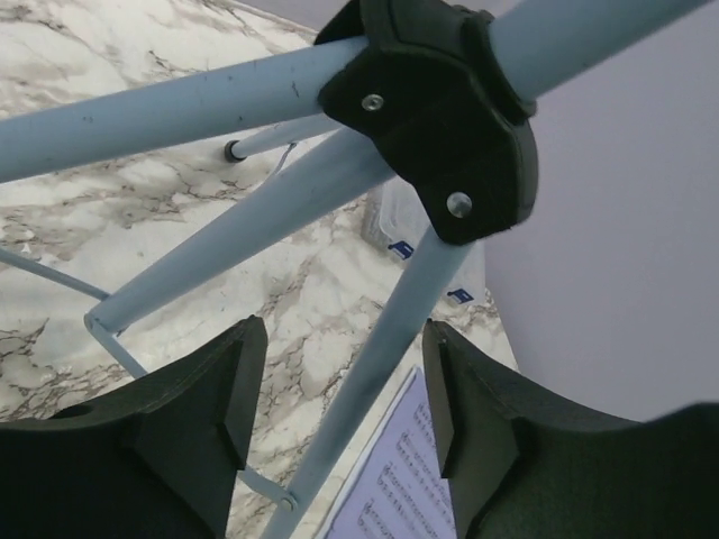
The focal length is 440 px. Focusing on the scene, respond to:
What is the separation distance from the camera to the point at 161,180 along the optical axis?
13.31 inches

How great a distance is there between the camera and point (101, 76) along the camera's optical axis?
1.072ft

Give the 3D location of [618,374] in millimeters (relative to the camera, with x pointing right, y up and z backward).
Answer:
(380, -148, -650)

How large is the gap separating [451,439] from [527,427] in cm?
4.6

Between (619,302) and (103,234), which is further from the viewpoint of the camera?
(619,302)

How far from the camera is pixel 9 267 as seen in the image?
250 mm

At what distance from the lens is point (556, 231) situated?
0.67 metres

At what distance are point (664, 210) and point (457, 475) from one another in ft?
2.06

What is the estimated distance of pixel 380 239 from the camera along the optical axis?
0.50m

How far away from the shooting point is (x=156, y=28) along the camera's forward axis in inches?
14.87

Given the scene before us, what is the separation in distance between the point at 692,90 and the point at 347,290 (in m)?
0.50

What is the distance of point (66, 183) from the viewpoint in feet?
0.94

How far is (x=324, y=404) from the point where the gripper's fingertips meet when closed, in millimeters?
262

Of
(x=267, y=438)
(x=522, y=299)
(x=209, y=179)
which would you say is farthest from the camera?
(x=522, y=299)

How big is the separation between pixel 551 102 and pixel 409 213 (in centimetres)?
31.1

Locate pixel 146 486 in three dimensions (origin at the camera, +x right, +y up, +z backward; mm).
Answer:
(-34, -33, -68)

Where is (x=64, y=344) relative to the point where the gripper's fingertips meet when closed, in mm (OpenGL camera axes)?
(-170, -22, -109)

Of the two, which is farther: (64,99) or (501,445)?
(64,99)

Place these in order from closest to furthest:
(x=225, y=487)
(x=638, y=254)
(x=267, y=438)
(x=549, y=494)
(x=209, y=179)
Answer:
(x=549, y=494), (x=225, y=487), (x=267, y=438), (x=209, y=179), (x=638, y=254)

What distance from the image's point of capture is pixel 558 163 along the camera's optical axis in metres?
0.65

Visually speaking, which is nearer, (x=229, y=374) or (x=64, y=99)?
(x=229, y=374)

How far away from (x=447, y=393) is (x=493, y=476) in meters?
0.04

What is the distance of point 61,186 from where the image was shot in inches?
11.15

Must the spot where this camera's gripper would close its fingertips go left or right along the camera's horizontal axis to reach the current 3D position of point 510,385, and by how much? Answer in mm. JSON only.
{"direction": "right", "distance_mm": 37}

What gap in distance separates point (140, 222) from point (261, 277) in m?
0.10

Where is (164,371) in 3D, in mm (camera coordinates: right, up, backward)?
(-44, -21, -97)

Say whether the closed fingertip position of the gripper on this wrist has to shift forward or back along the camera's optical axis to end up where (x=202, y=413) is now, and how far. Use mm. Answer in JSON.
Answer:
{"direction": "back", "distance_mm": 58}
